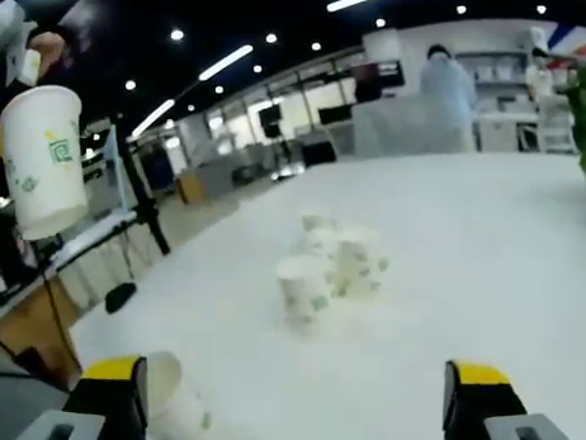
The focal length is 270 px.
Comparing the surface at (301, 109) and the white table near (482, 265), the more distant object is the surface at (301, 109).
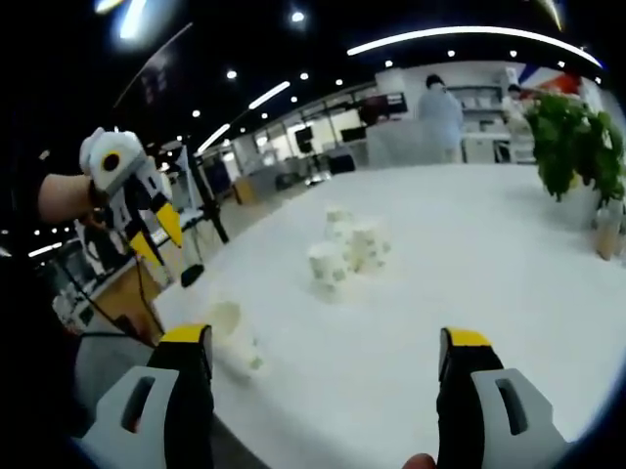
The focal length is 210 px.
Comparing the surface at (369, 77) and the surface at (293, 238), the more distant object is the surface at (369, 77).
